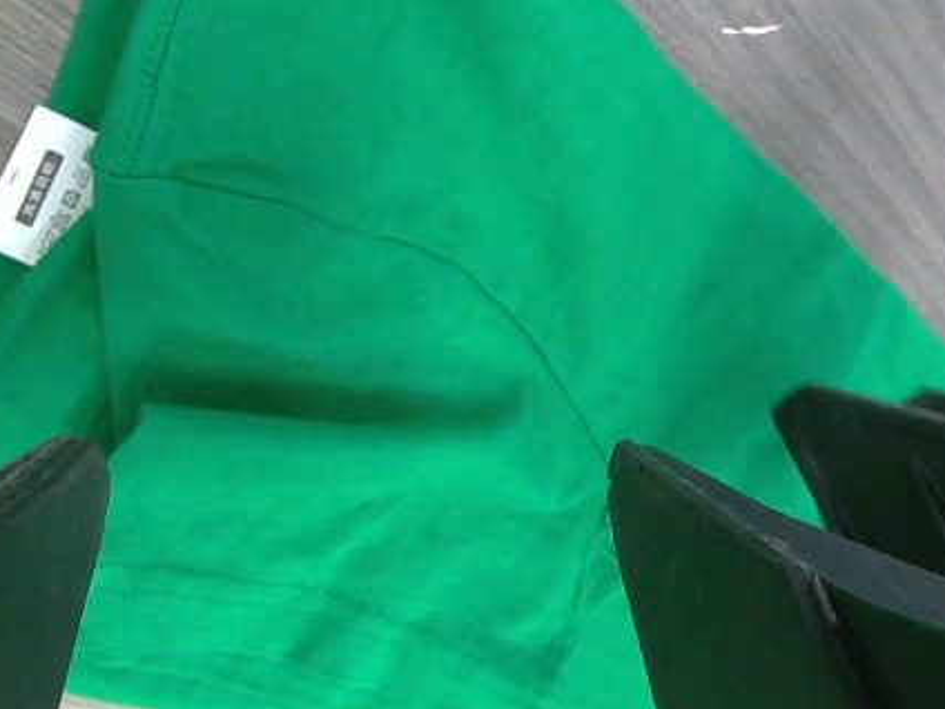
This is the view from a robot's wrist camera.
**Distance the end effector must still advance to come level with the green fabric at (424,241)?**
0.079 m.

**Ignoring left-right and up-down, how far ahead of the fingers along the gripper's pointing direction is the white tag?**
0.060 m.

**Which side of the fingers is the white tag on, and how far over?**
Left: 0.064 m.

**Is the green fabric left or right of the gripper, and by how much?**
Right: 0.016 m.

